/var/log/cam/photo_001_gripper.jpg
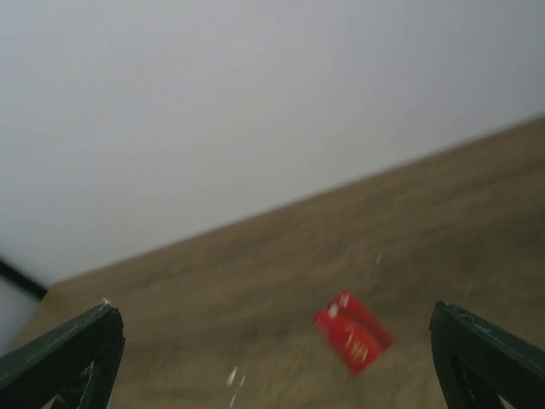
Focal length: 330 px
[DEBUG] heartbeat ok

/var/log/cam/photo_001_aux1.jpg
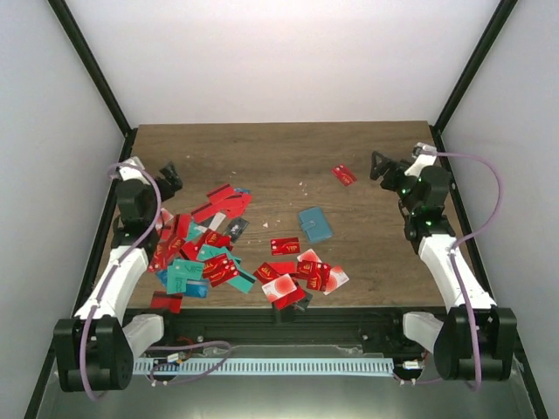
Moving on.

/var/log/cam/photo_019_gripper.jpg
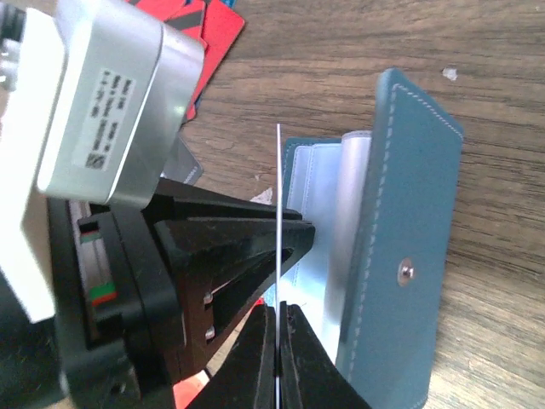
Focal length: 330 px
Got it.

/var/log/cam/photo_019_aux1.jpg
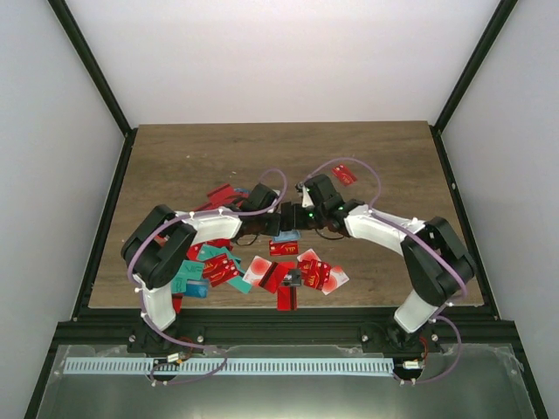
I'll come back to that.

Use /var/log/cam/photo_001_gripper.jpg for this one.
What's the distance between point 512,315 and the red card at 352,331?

149 millimetres

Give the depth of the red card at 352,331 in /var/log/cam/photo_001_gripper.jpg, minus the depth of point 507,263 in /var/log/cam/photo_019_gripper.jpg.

232 millimetres

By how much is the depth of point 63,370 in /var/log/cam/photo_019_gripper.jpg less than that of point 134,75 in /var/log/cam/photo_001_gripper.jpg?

388 millimetres

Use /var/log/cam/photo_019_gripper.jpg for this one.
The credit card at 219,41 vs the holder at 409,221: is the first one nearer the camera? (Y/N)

N

